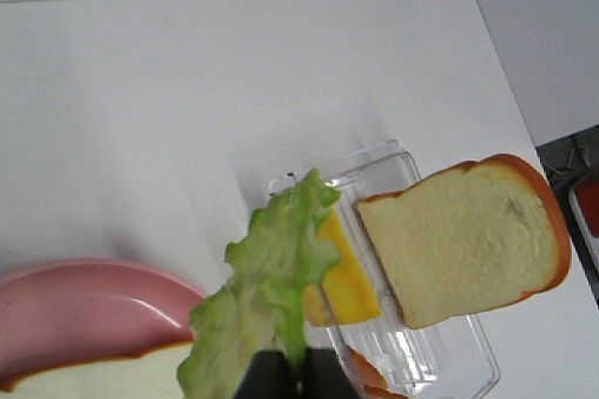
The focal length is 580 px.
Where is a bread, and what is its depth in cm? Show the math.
Pixel: (473, 240)
Endpoints: (384, 271), (558, 207)
Size in the image = sqrt((558 - 384)^2 + (271 - 207)^2) = 185 px
Physical size: about 13.2 cm
Distance = focal length * physical size / size in the image = 580 * 13.2 / 185 = 41.4 cm
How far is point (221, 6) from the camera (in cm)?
42.3
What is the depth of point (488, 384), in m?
0.431
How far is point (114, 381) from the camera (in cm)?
28.6
